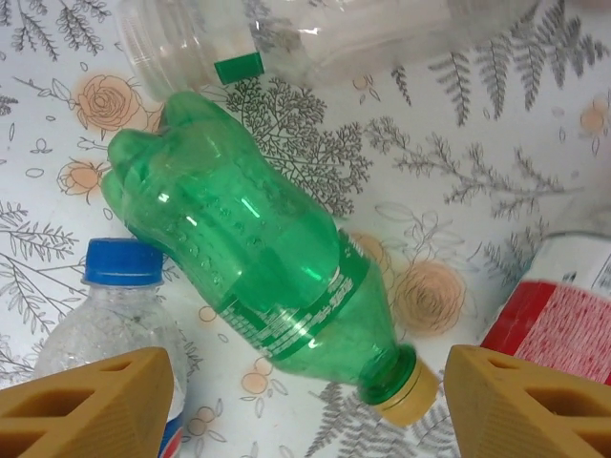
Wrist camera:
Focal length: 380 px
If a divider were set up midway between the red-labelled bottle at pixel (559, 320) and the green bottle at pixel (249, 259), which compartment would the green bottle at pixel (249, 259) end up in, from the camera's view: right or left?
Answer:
left
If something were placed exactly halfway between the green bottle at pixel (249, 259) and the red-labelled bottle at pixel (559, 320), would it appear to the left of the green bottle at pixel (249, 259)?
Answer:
no
